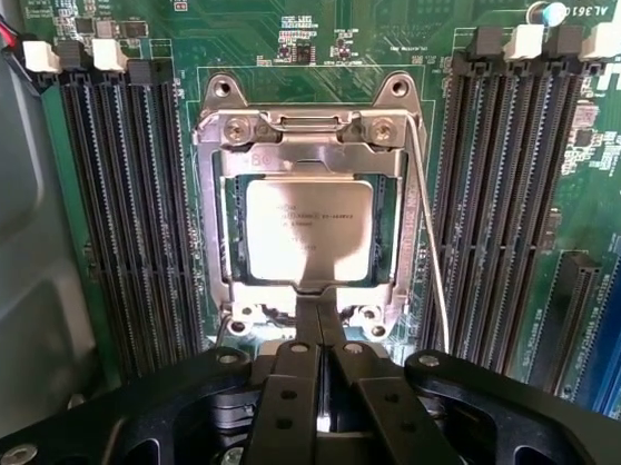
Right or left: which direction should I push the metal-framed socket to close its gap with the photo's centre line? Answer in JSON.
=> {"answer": "right"}
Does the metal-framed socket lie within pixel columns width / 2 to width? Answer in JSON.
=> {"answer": "no"}
